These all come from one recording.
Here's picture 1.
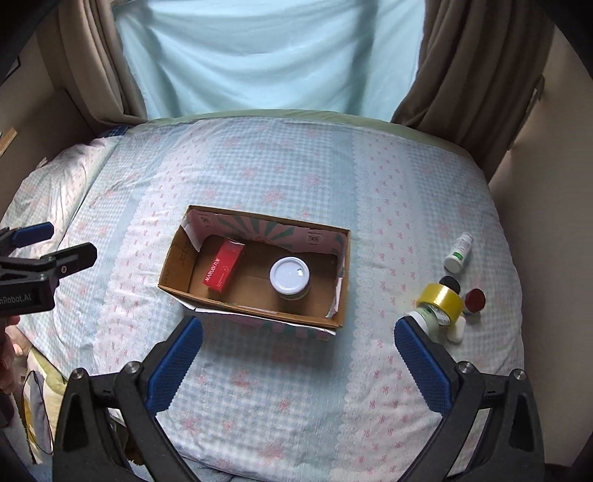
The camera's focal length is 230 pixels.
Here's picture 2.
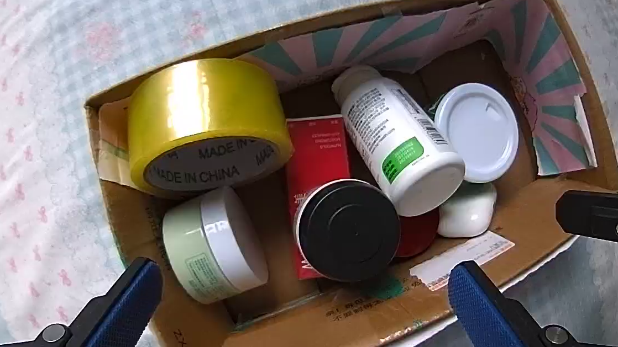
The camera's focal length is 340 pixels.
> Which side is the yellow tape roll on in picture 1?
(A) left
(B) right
B
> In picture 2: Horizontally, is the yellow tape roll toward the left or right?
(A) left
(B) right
A
